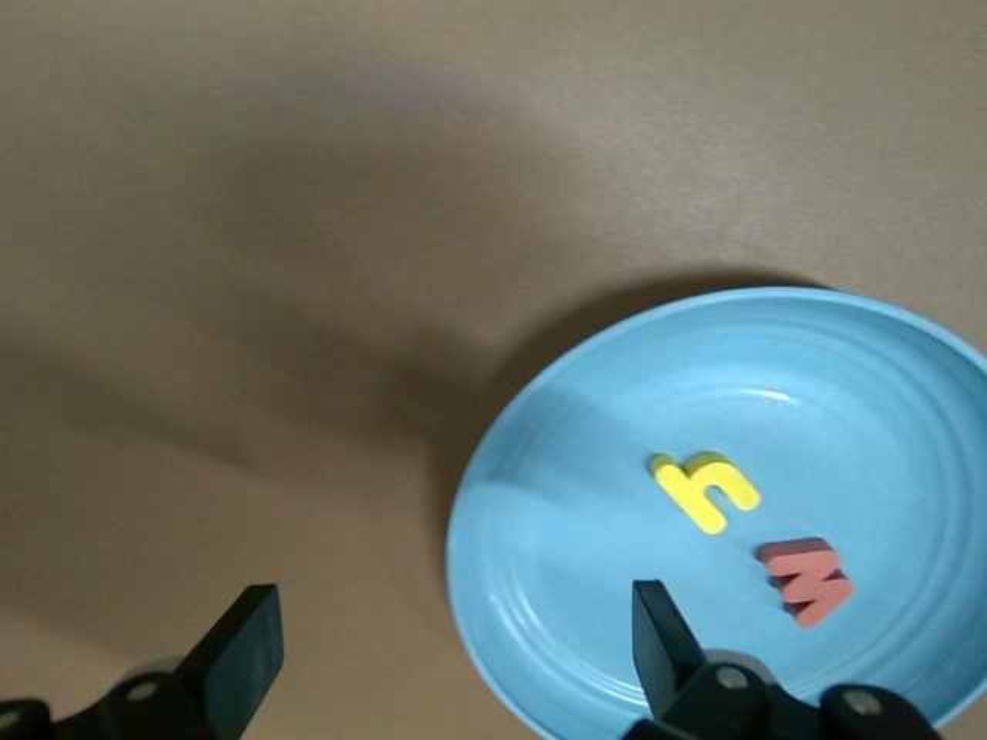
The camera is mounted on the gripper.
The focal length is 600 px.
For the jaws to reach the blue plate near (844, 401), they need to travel 12.7 centimetres right, 4.6 centimetres up and 3.8 centimetres forward.
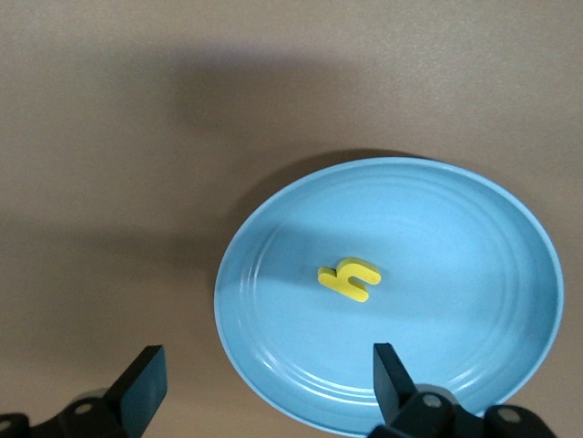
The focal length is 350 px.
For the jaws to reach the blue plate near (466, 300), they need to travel 11.9 centimetres right, 0.4 centimetres up and 5.3 centimetres forward.
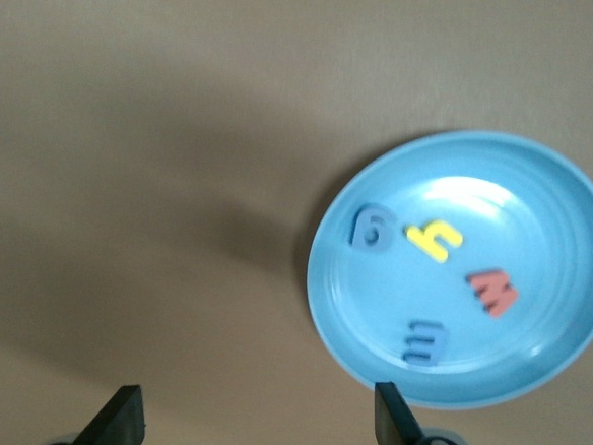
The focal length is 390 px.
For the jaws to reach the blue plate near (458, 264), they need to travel 13.3 centimetres right, 3.3 centimetres up and 11.5 centimetres forward.
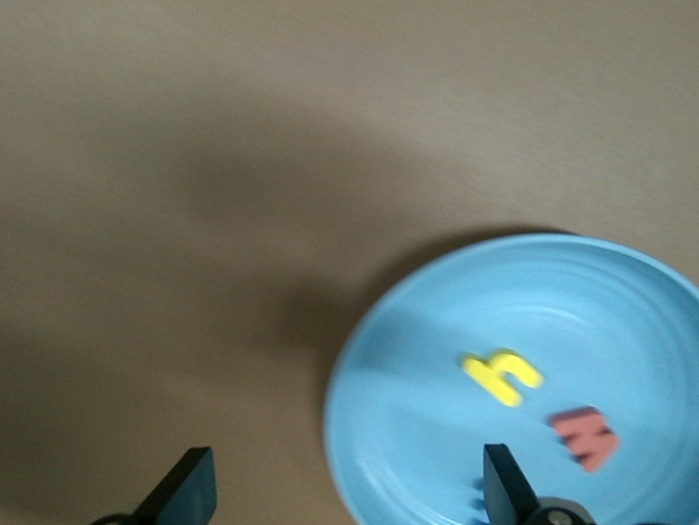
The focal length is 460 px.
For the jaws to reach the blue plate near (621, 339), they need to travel 13.0 centimetres right, 2.6 centimetres up and 6.0 centimetres forward.
